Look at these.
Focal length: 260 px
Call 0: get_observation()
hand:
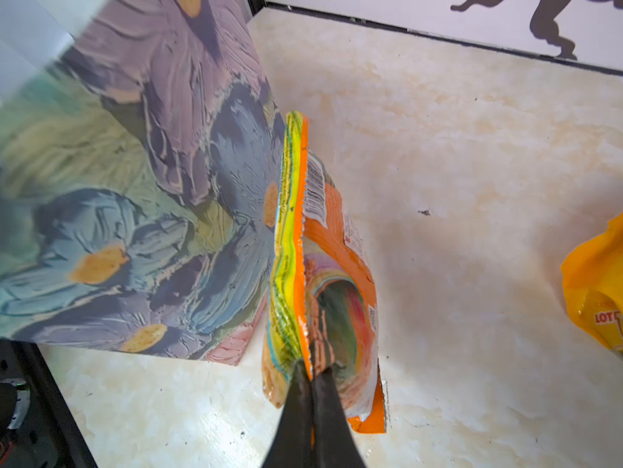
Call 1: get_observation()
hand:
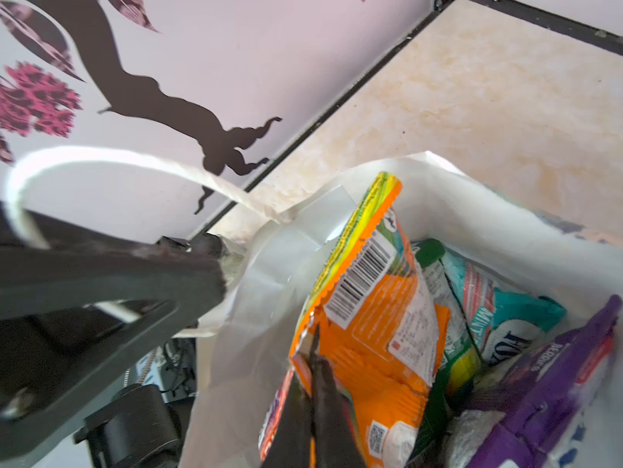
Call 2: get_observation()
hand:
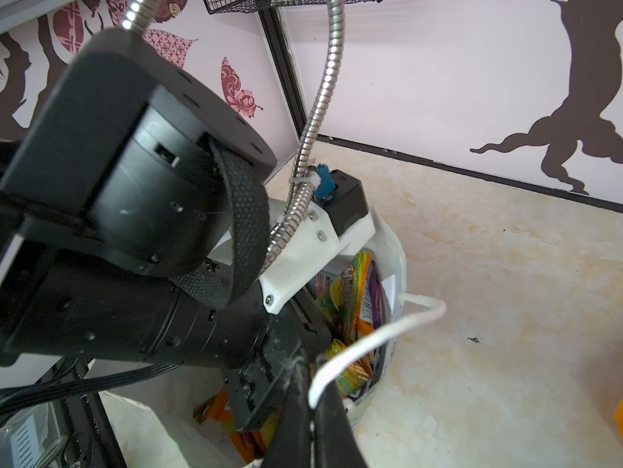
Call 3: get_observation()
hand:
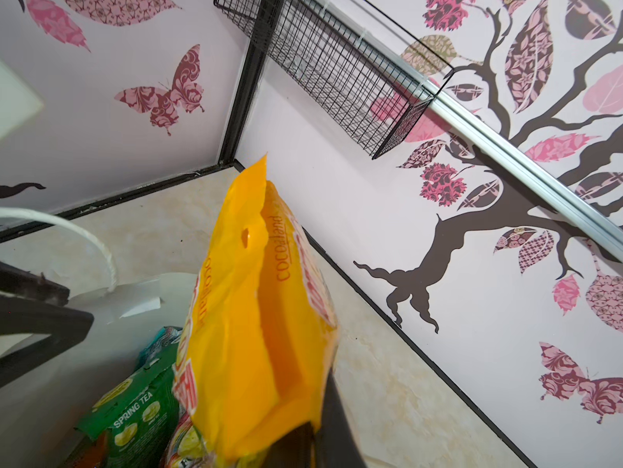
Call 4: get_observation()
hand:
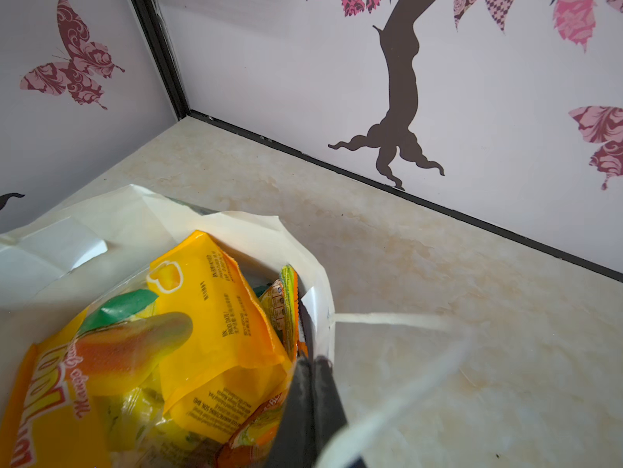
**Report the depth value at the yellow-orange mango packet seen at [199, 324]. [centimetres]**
18.2 cm.

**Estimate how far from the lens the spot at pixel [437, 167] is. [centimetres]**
52.1 cm.

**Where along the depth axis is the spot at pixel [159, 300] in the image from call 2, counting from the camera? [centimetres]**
12.6 cm.

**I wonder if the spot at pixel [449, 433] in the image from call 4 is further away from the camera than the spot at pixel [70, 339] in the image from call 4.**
Yes.

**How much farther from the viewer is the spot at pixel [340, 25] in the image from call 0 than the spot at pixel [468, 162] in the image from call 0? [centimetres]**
17.6 cm.

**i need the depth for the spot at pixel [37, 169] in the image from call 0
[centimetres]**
8.0 cm.

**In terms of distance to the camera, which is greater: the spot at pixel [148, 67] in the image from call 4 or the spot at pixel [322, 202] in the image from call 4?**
The spot at pixel [148, 67] in the image from call 4.

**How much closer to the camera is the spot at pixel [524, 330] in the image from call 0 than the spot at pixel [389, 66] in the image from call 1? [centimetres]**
21.9 cm.

